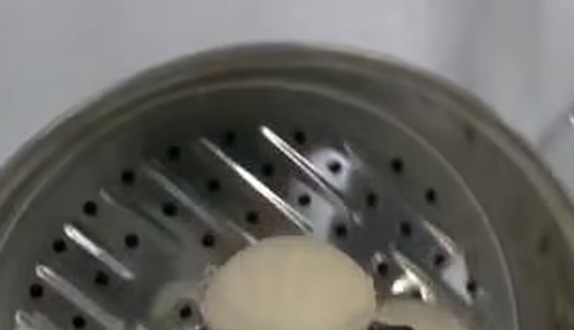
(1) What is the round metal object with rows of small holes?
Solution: It looks like a metal steamer pot or basket.
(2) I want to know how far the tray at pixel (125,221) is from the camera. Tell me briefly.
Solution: The range from the camera to the tray at pixel (125,221) is 287 mm.
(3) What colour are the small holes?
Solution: The small holes look black.
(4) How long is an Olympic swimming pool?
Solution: 50 metres
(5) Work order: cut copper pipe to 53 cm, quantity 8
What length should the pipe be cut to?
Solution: 53 cm
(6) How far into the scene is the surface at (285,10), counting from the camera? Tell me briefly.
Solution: The depth of the surface at (285,10) is 457 mm.
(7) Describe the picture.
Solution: A smooth, pale, rounded item sits in a shiny, round metal vessel with a perforated base, set on a light surface.
